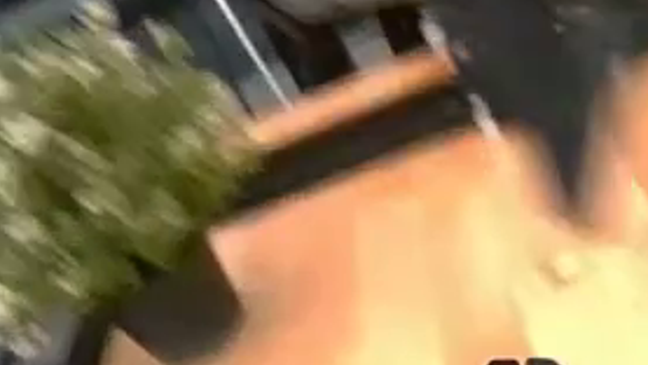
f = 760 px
How far back from the lens is the spot at pixel (195,129)?
=> 43.5cm.
From the camera, how far is the spot at pixel (319,19)?
=> 25.4cm.
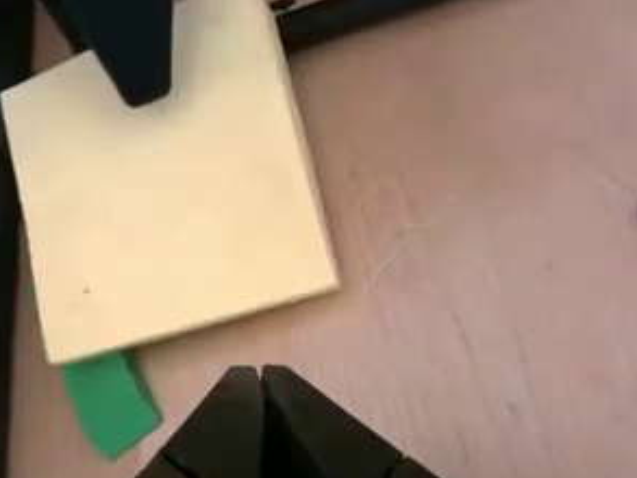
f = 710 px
How far back from the lens is the spot at pixel (392,313)?
=> 16.5cm.
From the camera, how far is the spot at pixel (416,55)?
=> 18.5cm.
